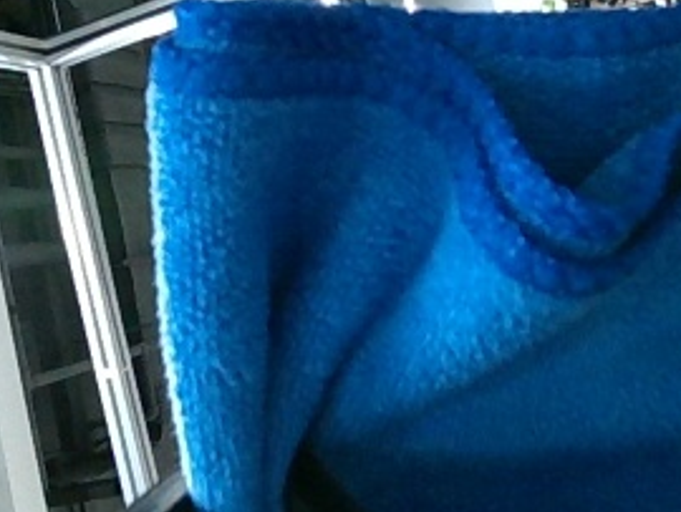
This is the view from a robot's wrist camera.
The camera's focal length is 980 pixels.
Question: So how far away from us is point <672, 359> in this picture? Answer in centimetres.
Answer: Close to 13.3 cm.

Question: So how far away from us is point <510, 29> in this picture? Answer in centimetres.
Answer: Close to 12.4 cm.

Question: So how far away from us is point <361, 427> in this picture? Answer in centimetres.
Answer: Close to 13.2 cm.

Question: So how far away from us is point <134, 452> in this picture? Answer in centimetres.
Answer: Close to 141.6 cm.

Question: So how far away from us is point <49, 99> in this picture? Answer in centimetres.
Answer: Close to 134.0 cm.

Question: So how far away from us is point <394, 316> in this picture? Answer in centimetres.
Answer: Close to 12.7 cm.

